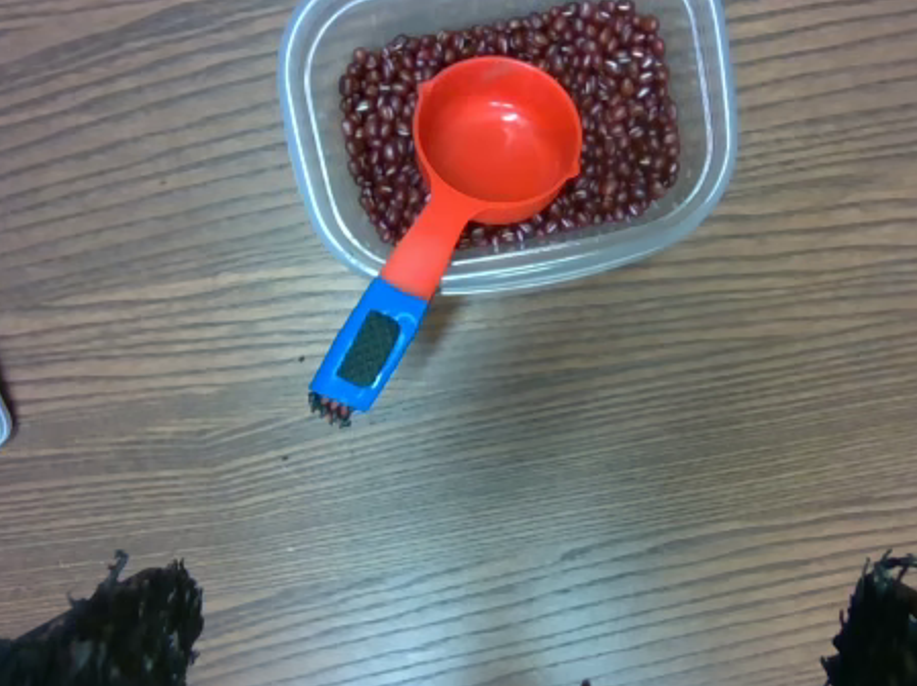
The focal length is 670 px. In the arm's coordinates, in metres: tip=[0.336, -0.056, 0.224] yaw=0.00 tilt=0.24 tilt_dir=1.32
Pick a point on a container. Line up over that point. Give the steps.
Container: at (309, 92)
Where the gripper would land: (500, 342)
Gap right in the image ≈ -0.069 m
Gap up in the image ≈ 0.101 m
Image right, in the arm's axes = (cos(yaw), sin(yaw)) = (cos(0.00), sin(0.00)) = (1.000, 0.000)
Image up, in the arm's axes = (-sin(yaw), cos(yaw)) = (0.000, 1.000)
Move = gap right × image right + gap up × image up = -0.069 × (1.000, 0.000) + 0.101 × (0.000, 1.000) = (-0.069, 0.101) m
Target = tip + move = (0.336, -0.056) + (-0.069, 0.101) = (0.267, 0.045) m
Distance to move = √((-0.069)² + 0.101²) = 0.122 m
Lined up already (within 0.02 m)? 0.122 ≥ 0.02, so no
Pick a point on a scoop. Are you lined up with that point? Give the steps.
Scoop: at (499, 127)
Where the gripper would land: (500, 342)
Gap right in the image ≈ -0.001 m
Gap up in the image ≈ 0.095 m
Image right, in the arm's axes = (cos(yaw), sin(yaw)) = (cos(0.00), sin(0.00)) = (1.000, 0.000)
Image up, in the arm's axes = (-sin(yaw), cos(yaw)) = (0.000, 1.000)
Move = gap right × image right + gap up × image up = -0.001 × (1.000, 0.000) + 0.095 × (0.000, 1.000) = (-0.001, 0.095) m
Target = tip + move = (0.336, -0.056) + (-0.001, 0.095) = (0.335, 0.039) m
Distance to move = √((-0.001)² + 0.095²) = 0.095 m
Lined up (within 0.02 m)? 0.095 ≥ 0.02, so no
